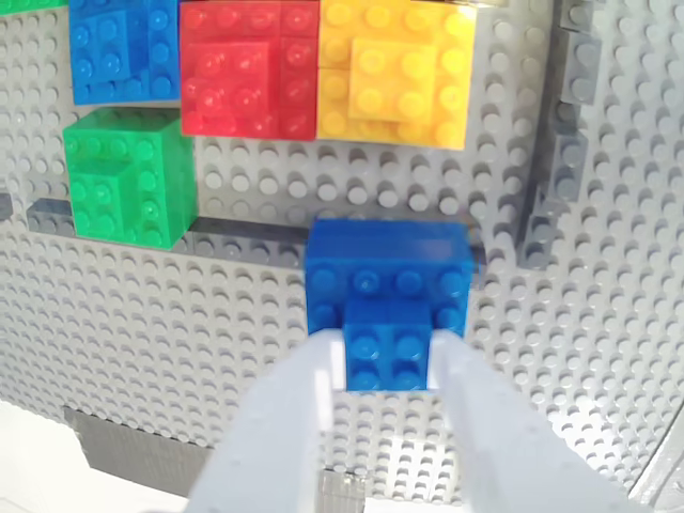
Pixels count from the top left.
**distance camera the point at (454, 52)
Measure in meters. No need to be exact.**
The distance from the camera to the point at (454, 52) is 0.12 meters.

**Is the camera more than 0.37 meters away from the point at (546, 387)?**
No

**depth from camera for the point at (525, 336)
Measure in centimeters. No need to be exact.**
In this image, the depth of the point at (525, 336) is roughly 17 centimeters.

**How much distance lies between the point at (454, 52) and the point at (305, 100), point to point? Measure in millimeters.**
The straight-line distance between the point at (454, 52) and the point at (305, 100) is 34 millimeters.

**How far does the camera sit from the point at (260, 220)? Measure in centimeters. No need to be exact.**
Looking through the camera, the point at (260, 220) is about 16 centimeters away.

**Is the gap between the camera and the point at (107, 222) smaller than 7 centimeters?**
No

